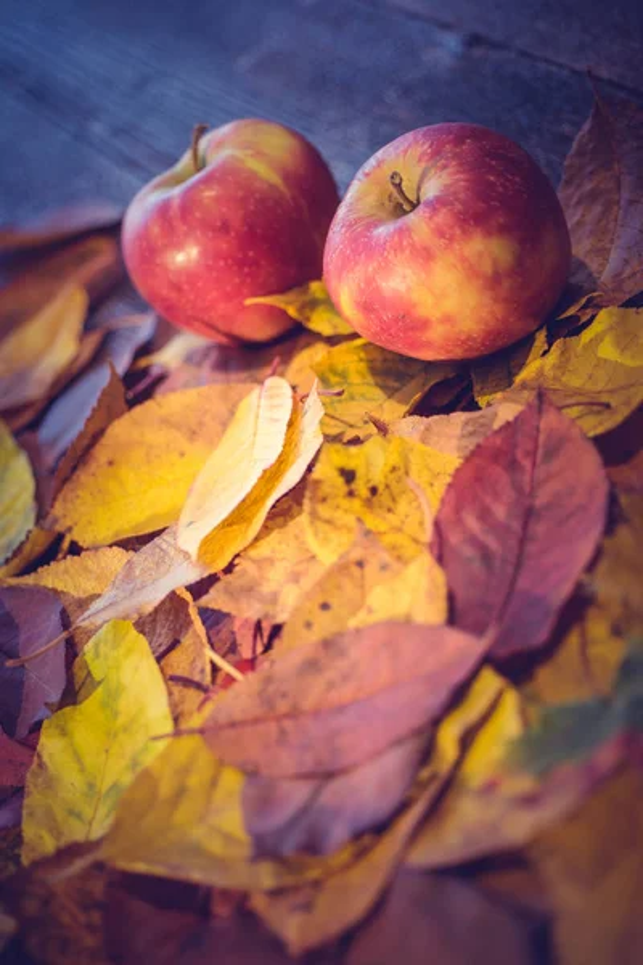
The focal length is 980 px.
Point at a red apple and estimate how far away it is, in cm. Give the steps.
Location: (449, 243)
Edges: (333, 298), (555, 195)
Size in pixels = sqrt((555 - 333)^2 + (298 - 195)^2) = 245 px
True size: about 7.8 cm
Distance from the camera = focal length * true size / size in pixels = 980 * 7.8 / 245 = 31.2 cm
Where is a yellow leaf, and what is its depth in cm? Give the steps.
Location: (195, 824)
Edges: (131, 788), (320, 875)
Size in pixels = sqrt((320 - 131)^2 + (875 - 788)^2) = 208 px
True size: about 4.8 cm
Distance from the camera = focal length * true size / size in pixels = 980 * 4.8 / 208 = 22.6 cm
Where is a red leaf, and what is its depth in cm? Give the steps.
Location: (339, 700)
Edges: (211, 745), (481, 645)
Size in pixels = sqrt((481 - 211)^2 + (745 - 645)^2) = 288 px
True size: about 6.5 cm
Distance from the camera = focal length * true size / size in pixels = 980 * 6.5 / 288 = 22.1 cm
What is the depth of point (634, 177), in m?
0.332
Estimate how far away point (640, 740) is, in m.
0.179
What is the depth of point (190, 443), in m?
0.364
